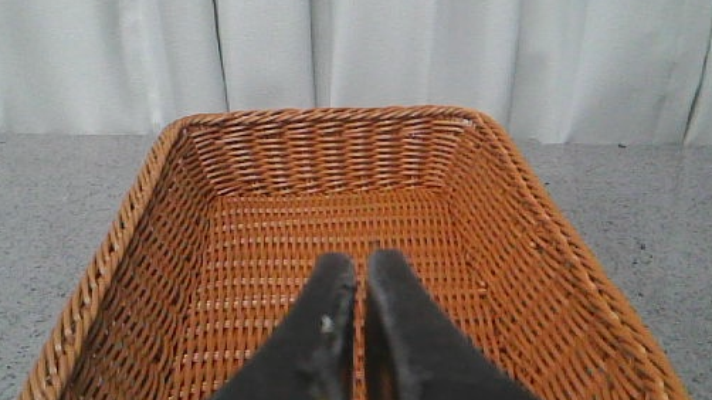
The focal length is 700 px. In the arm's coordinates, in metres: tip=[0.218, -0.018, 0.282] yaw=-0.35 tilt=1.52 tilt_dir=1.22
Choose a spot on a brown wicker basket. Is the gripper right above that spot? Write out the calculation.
Brown wicker basket: pixel (233, 207)
Going straight down, the gripper lands: below the image
Error right in the image ≈ -0.075 m
Error up in the image ≈ 0.342 m
Image right, in the arm's axes = (cos(yaw), sin(yaw)) = (cos(-0.35), sin(-0.35)) = (0.939, -0.343)
Image up, in the arm's axes = (-sin(yaw), cos(yaw)) = (0.343, 0.939)
Move = error right × image right + error up × image up = -0.075 × (0.939, -0.343) + 0.342 × (0.343, 0.939) = (0.047, 0.347) m
New position = tip + move = (0.218, -0.018) + (0.047, 0.347) = (0.265, 0.329) m
Distance to move = √(0.047² + 0.347²) = 0.350 m
Lined up (within 0.02 m)? 0.350 ≥ 0.02, so no
